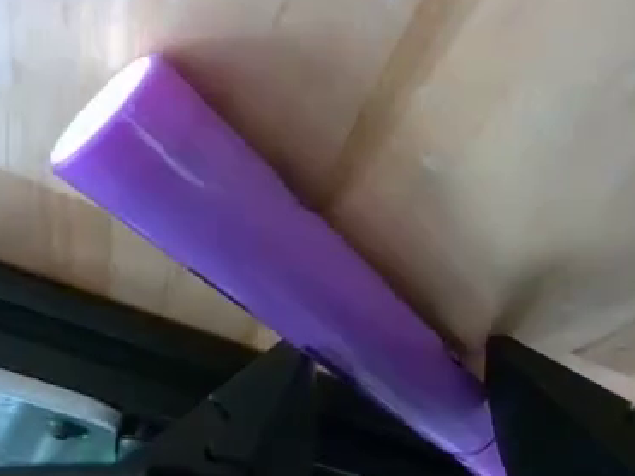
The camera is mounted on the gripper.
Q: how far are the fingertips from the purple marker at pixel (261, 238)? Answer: 0.047 meters
